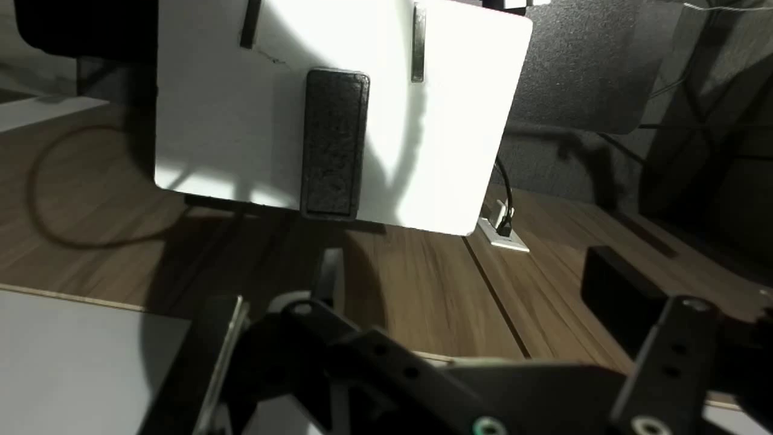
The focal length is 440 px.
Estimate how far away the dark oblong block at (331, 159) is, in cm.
37.3
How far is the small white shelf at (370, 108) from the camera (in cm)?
37.7
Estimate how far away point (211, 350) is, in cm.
9.5
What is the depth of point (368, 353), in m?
0.089
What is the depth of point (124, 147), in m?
0.878
